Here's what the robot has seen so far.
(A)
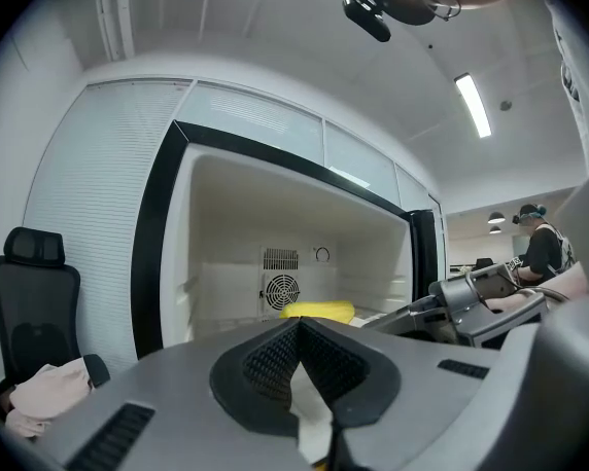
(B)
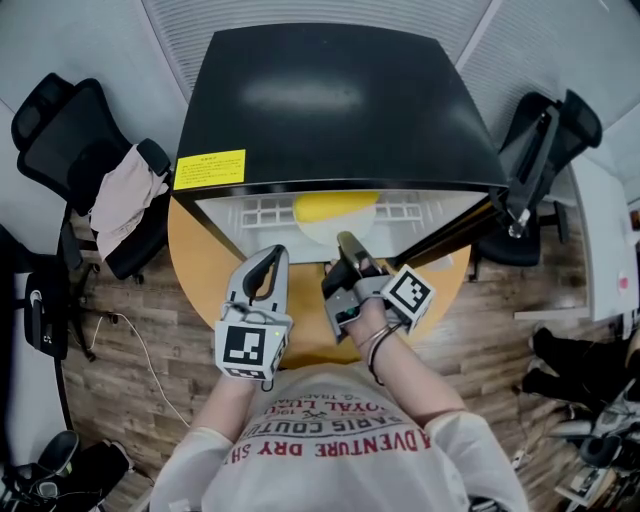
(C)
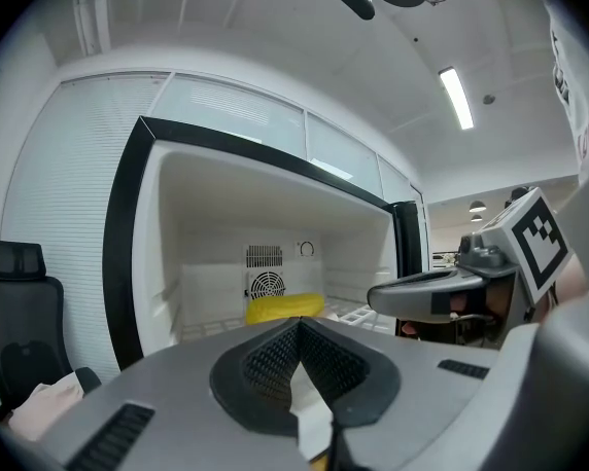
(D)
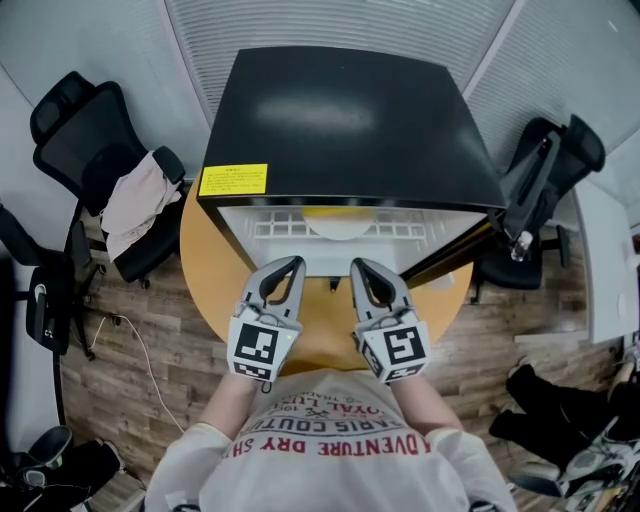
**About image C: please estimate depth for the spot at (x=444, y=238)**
107.1 inches

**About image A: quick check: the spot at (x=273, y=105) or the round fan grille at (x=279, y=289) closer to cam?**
The round fan grille at (x=279, y=289)

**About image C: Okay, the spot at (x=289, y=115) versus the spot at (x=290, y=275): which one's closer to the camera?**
The spot at (x=290, y=275)

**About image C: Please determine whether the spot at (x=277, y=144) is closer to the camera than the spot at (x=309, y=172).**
No

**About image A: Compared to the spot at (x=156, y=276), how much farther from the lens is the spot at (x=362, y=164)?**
49.0 inches

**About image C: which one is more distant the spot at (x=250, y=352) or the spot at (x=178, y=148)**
The spot at (x=178, y=148)

